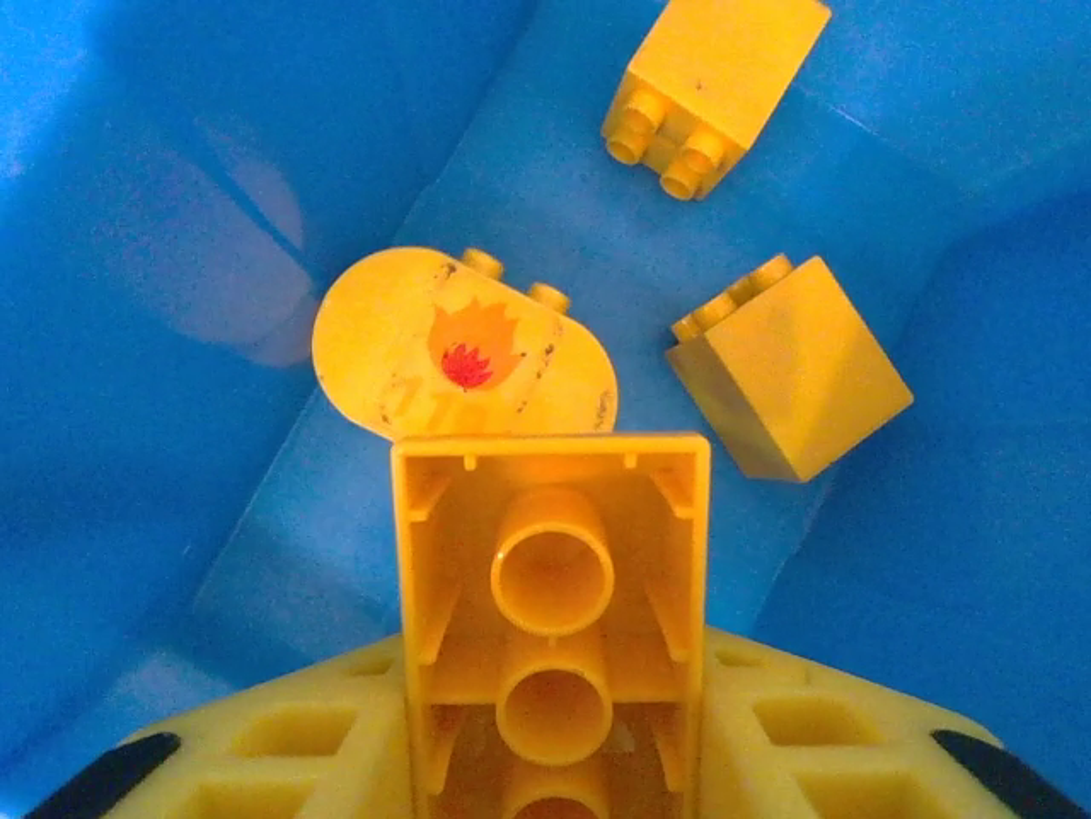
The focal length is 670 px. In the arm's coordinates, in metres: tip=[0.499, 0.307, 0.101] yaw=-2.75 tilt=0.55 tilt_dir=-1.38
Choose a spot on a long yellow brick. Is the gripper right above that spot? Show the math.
Long yellow brick: at (549, 580)
Going straight down, the gripper lands at: (555, 662)
Gap right in the image ≈ -0.003 m
Gap up in the image ≈ 0.014 m
Image right, in the arm's axes = (cos(yaw), sin(yaw)) = (cos(-2.75), sin(-2.75)) = (-0.924, -0.382)
Image up, in the arm's axes = (-sin(yaw), cos(yaw)) = (0.382, -0.924)
Move = gap right × image right + gap up × image up = -0.003 × (-0.924, -0.382) + 0.014 × (0.382, -0.924) = (0.008, -0.012) m
New position = tip + move = (0.499, 0.307) + (0.008, -0.012) = (0.507, 0.295) m
Length of the move = √(0.008² + (-0.012)²) = 0.014 m
Lined up (within 0.02 m)? 0.014 < 0.02, so yes
